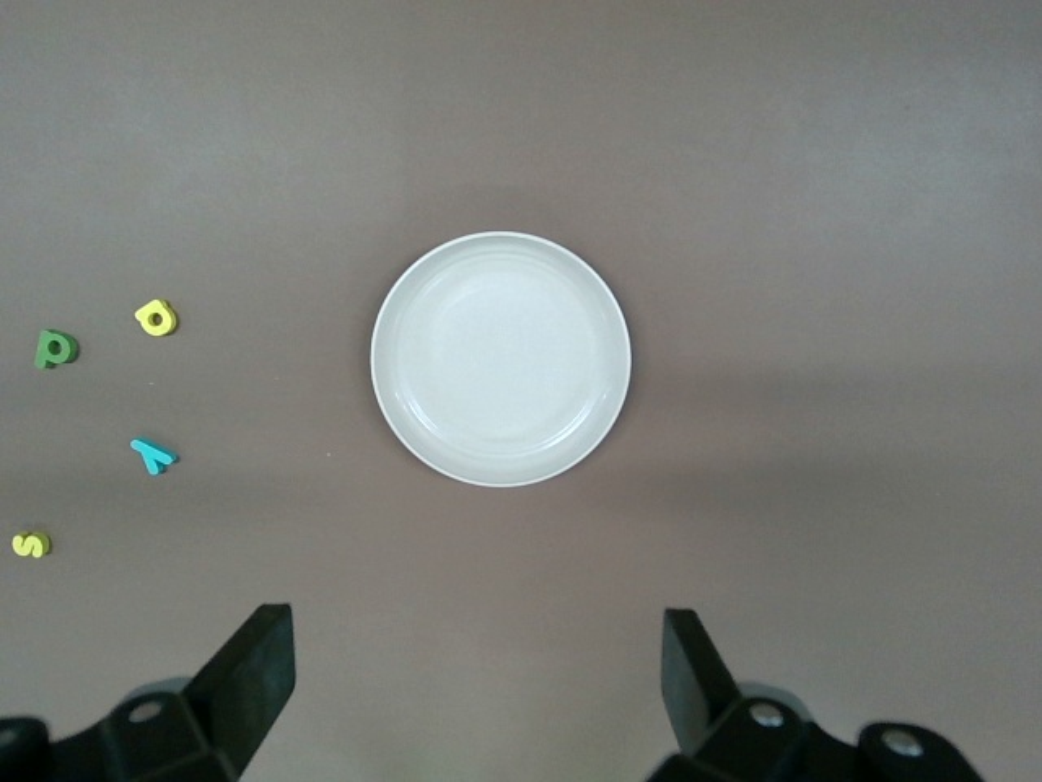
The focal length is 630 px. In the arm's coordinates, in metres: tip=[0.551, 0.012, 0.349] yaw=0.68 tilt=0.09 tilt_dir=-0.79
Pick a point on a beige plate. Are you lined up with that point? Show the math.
Beige plate: at (499, 357)
Spot straight below the gripper: (503, 380)
Offset right in the image ≈ -0.003 m
Offset up in the image ≈ 0.018 m
Image right, in the arm's axes = (cos(yaw), sin(yaw)) = (cos(0.68), sin(0.68)) = (0.778, 0.629)
Image up, in the arm's axes = (-sin(yaw), cos(yaw)) = (-0.629, 0.778)
Move = offset right * image right + offset up * image up = -0.003 * (0.778, 0.629) + 0.018 * (-0.629, 0.778) = (-0.014, 0.012) m
New position = tip + move = (0.551, 0.012) + (-0.014, 0.012) = (0.537, 0.024) m
Length of the move = sqrt((-0.014)^2 + 0.012^2) = 0.018 m
Lined up (within 0.02 m)? 0.018 < 0.02, so yes
